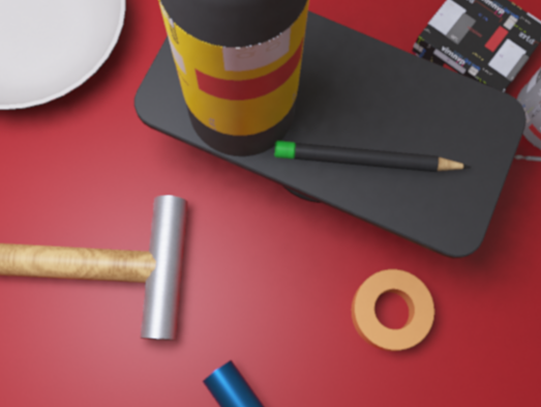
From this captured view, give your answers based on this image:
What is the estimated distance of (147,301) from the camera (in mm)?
490

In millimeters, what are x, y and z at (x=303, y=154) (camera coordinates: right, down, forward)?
(23, -33, 446)

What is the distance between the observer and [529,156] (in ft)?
1.803

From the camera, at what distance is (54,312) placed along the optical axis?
0.510m

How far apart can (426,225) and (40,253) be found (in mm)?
289

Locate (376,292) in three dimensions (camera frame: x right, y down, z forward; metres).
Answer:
(0.082, 0.069, 0.499)

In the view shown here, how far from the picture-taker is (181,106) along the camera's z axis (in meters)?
0.465

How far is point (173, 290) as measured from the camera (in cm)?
49.3

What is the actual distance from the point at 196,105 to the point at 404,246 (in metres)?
0.225

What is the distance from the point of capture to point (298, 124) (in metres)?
0.463

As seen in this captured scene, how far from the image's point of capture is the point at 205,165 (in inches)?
21.46

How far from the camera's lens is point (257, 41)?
0.309 meters
